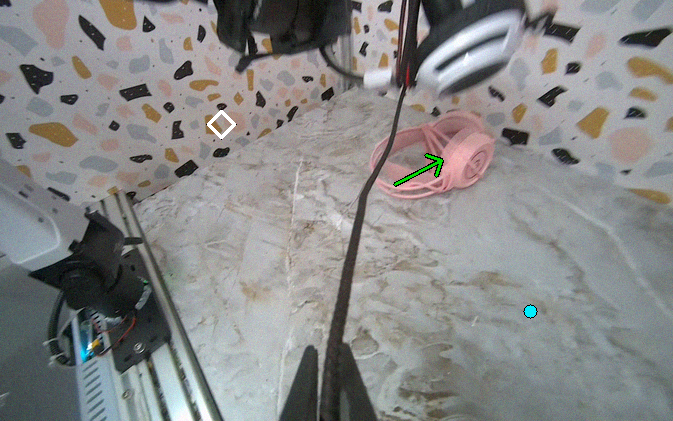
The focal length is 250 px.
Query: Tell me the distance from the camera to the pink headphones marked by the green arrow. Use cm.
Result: about 47.5 cm
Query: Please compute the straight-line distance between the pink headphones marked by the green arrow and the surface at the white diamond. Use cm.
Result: about 55.8 cm
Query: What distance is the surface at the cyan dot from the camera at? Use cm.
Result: about 35.6 cm
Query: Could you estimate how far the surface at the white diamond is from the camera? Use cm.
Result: about 67.9 cm
